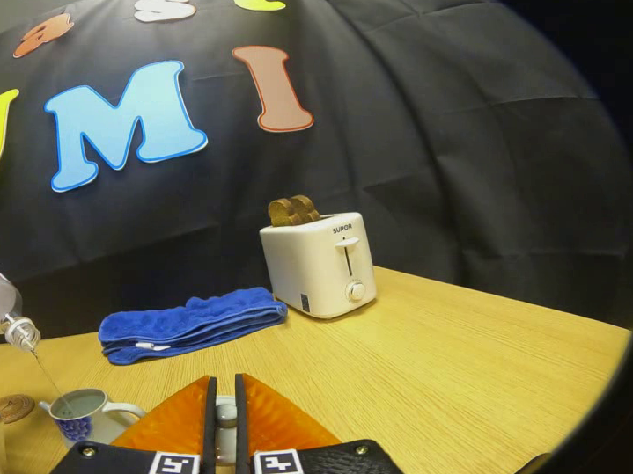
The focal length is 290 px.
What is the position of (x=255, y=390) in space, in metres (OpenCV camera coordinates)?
(-0.023, 0.081, 0.112)

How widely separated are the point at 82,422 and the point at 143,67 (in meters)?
0.856

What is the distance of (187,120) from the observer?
57.1 centimetres

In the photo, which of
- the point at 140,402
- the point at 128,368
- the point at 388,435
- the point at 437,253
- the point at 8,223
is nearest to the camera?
the point at 388,435

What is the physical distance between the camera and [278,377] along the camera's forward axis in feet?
0.922

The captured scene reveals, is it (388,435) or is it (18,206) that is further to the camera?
(18,206)

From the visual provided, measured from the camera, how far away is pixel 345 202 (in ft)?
2.518

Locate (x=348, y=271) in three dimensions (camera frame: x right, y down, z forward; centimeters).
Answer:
(5.1, 5.9, 43.7)

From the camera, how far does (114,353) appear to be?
13.47 inches

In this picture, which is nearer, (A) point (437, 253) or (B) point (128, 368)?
(B) point (128, 368)

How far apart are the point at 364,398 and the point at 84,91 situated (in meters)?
0.905

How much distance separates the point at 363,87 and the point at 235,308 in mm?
763

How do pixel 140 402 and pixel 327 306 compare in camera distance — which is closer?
pixel 140 402

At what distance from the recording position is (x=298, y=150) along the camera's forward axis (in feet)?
2.329

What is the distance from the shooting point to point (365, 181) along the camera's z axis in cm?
77.7

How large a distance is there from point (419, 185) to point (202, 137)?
0.565 metres

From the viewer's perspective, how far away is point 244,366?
31.5 cm

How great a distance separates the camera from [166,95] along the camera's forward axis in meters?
0.551

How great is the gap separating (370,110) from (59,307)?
40.06 inches

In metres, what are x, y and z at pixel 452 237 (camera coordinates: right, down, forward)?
(0.374, -0.004, 0.705)

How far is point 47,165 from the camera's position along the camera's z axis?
0.418 meters

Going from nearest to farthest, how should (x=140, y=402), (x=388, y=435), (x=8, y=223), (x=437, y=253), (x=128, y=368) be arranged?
(x=388, y=435) → (x=140, y=402) → (x=128, y=368) → (x=8, y=223) → (x=437, y=253)

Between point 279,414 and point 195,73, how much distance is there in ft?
2.663
